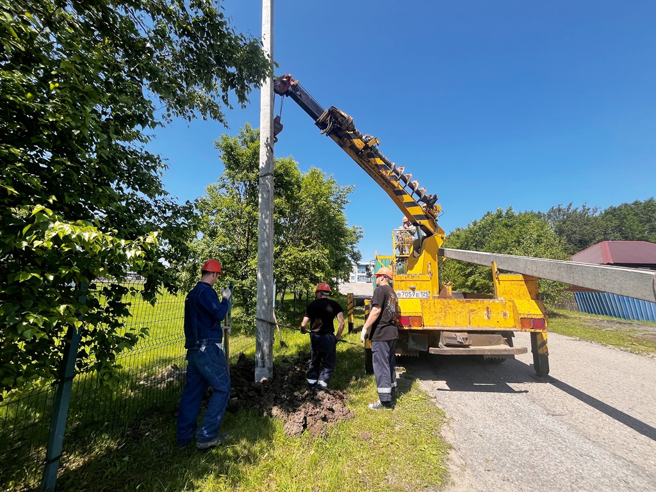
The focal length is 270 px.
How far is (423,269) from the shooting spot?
6590 millimetres

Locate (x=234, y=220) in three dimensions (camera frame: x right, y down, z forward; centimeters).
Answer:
(-316, -87, 896)

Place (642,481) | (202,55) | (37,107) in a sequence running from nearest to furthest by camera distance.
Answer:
(37,107) → (642,481) → (202,55)

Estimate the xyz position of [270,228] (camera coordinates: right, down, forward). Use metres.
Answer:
(-0.93, -0.28, 4.29)

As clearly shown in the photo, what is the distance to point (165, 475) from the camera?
2410 millimetres

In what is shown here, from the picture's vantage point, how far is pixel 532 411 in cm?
373

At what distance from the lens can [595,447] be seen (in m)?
2.91

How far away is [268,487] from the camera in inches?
91.8

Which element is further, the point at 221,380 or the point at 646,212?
the point at 646,212

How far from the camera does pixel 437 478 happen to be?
95.7 inches

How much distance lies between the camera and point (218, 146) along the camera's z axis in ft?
31.6

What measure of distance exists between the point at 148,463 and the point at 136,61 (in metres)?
3.98

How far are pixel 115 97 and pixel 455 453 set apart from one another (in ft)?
15.4

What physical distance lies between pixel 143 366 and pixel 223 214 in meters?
5.55

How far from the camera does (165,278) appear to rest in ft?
8.17

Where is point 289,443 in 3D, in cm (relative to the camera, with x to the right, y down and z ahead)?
(-41, 215, 289)

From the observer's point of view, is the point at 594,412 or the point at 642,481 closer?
the point at 642,481

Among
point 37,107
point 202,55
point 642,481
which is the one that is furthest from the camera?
point 202,55

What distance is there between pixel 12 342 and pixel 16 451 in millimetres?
2432

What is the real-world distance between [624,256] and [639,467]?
33.0 metres

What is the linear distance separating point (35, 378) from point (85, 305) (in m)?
0.43

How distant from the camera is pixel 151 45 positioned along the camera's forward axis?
2939 mm

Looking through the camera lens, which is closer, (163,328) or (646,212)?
(163,328)
